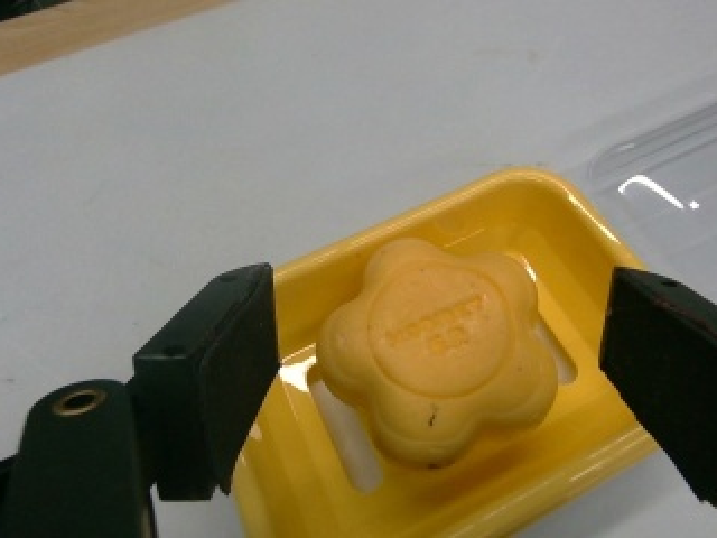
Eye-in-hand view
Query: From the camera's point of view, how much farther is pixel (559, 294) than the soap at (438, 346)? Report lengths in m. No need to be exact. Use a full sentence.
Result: Taking the soap at (438, 346) as the reference, pixel (559, 294) is farther away by 0.04 m.
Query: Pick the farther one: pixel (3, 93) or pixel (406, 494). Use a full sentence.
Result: In this photo, of pixel (3, 93) and pixel (406, 494), the more distant one is pixel (3, 93).
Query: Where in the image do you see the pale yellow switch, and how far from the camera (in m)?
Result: I'd need a view that shows the pale yellow switch, and this one doesn't.
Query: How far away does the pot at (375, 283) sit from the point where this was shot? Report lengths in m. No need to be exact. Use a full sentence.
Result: No pot in view, so I can't say.
